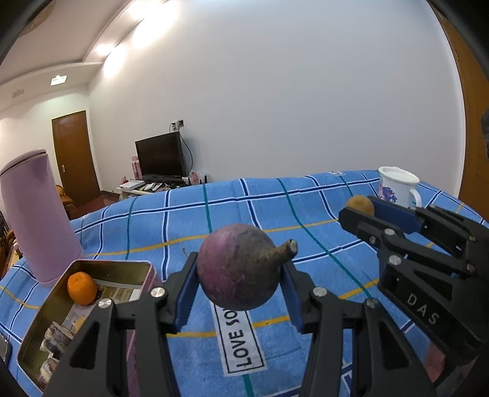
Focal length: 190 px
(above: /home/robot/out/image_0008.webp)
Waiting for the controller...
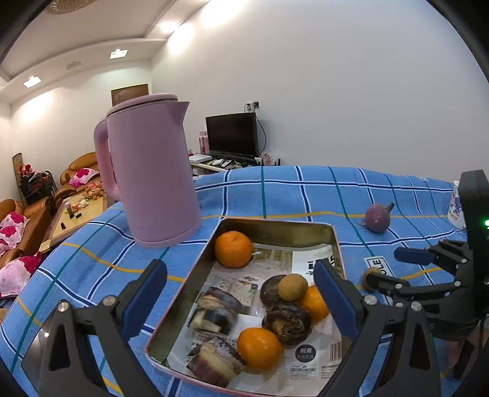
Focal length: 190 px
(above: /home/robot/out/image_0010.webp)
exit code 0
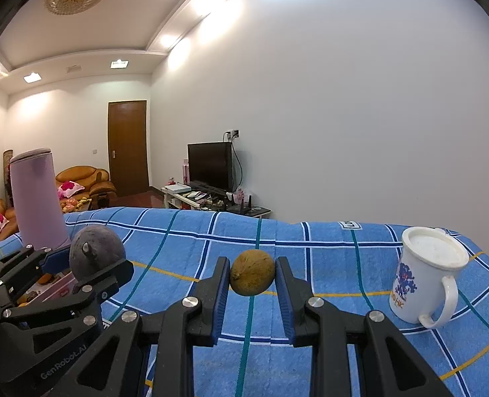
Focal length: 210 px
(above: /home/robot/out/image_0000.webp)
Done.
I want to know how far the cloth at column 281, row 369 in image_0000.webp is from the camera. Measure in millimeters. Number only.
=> 132
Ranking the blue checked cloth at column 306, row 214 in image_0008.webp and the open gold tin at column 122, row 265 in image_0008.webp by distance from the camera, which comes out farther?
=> blue checked cloth
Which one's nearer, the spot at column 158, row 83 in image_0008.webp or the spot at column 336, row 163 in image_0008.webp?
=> spot at column 336, row 163 in image_0008.webp
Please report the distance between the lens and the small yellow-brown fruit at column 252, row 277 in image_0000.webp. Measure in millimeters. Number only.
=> 105
